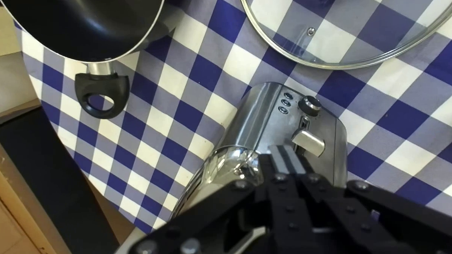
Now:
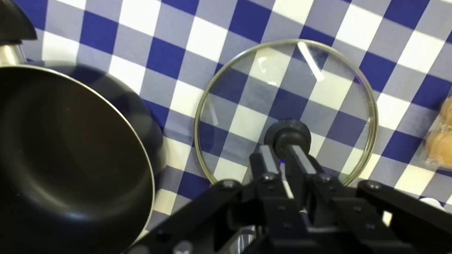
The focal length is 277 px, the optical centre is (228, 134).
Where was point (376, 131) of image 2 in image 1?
out of view
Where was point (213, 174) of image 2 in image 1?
[251, 7]
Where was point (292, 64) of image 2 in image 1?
out of view
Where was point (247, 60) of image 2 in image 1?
out of view
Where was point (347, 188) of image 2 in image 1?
on the gripper
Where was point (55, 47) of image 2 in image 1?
out of view
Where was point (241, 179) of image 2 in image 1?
[282, 18]
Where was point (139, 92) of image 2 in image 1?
out of view
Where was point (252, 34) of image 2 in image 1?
out of view
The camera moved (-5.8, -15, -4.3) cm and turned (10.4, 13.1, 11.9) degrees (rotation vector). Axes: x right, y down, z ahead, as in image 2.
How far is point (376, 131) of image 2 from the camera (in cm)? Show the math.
Match in image 1: out of view, so can't triangulate
Depth ~ 38.0 cm
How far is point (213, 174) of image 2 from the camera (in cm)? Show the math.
Match in image 1: (251, 7)
Lens distortion: small
With the camera's turn undone = (251, 7) rotated by (-10.4, -13.1, -11.9) degrees = (168, 67)
Parallax in y = 67 - 174 = -107 px
Pixels from centre = 67 - 134 = -67 px
Depth = (focal length * move down - pixels from centre * move ahead) / parallax = (277 * (-15) - (-67) * (-4.3)) / (-107) = (-4155 - 288.1) / (-107) = -4443.1 / (-107) = 41.5 cm
